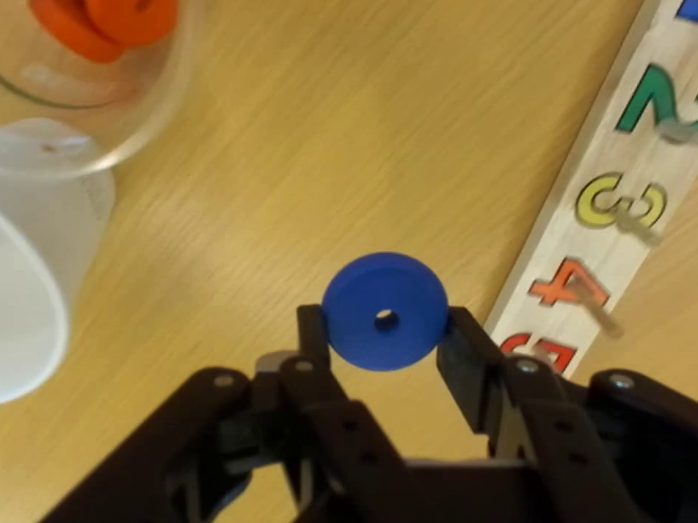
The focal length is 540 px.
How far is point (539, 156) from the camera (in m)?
0.247
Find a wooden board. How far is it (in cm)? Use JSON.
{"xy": [680, 79], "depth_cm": 21.9}
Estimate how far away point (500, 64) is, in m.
0.228
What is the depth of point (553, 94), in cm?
23.4
